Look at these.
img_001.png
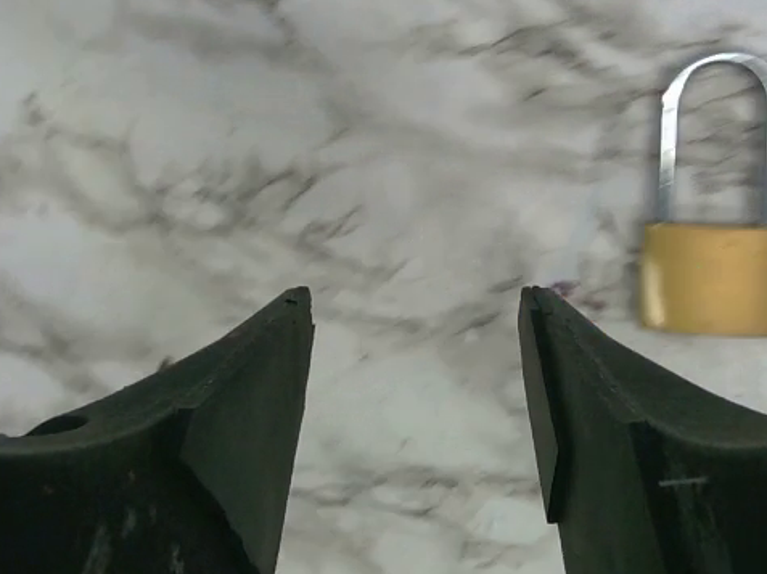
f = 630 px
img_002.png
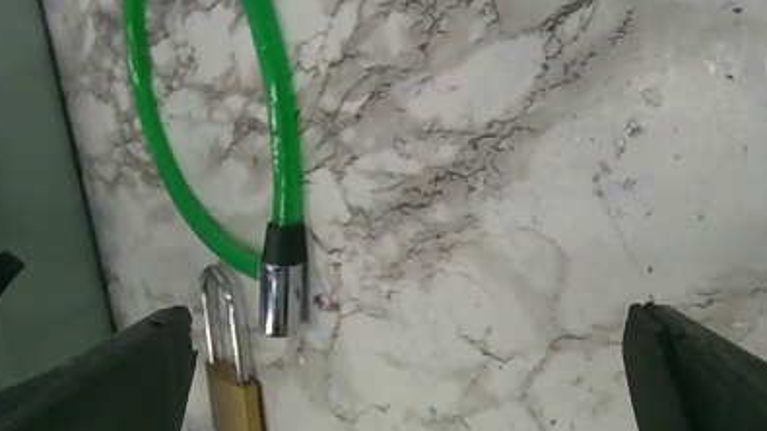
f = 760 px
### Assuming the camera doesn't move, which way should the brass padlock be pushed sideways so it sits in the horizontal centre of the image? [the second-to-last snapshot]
left

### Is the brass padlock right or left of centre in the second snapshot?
left

